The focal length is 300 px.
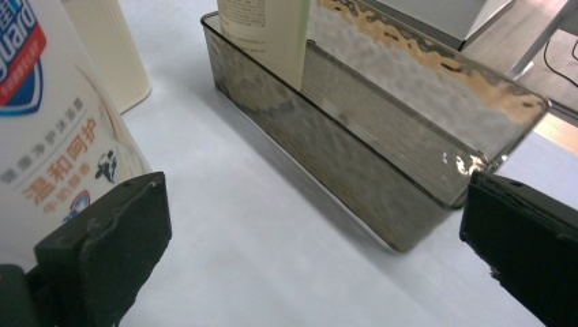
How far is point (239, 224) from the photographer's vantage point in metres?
0.234

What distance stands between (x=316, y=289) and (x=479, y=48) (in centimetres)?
183.8

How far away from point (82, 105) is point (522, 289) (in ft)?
0.563

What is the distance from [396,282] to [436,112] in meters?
0.182

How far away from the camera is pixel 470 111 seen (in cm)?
27.7

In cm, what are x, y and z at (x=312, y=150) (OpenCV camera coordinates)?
(2.0, -1.1, 23.6)

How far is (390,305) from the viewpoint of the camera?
20.5cm

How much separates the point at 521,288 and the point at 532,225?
0.016m

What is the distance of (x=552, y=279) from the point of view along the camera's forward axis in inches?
2.46

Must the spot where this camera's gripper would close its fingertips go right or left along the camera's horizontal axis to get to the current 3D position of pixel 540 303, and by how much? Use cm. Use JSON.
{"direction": "right", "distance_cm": 4.7}

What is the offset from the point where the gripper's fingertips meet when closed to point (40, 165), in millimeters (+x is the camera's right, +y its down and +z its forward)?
(-108, -8, 5)

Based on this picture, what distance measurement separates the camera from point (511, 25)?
1.730m

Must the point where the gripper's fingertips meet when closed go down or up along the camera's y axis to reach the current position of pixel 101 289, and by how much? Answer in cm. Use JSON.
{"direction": "down", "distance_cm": 1.7}

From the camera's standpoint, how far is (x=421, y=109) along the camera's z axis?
0.316 m

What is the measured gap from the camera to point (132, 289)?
0.231 feet

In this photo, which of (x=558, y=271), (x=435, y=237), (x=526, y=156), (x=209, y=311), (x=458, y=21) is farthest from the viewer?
(x=458, y=21)

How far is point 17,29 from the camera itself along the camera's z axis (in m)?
0.104

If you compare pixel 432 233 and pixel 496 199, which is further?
pixel 432 233

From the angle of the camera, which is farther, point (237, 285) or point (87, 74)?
point (237, 285)

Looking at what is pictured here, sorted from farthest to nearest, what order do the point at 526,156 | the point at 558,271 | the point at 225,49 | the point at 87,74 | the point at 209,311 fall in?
the point at 526,156
the point at 225,49
the point at 209,311
the point at 87,74
the point at 558,271

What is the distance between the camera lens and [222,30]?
0.251 metres

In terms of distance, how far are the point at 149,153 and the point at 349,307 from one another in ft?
0.696

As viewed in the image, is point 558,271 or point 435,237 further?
point 435,237

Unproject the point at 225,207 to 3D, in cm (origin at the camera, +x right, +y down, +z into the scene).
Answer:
(-5.1, 3.6, 24.2)

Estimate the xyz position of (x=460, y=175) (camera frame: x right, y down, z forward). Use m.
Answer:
(0.161, 0.010, 0.275)

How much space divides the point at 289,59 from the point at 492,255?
22.4 centimetres

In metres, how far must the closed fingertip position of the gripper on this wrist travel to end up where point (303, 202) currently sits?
0.138
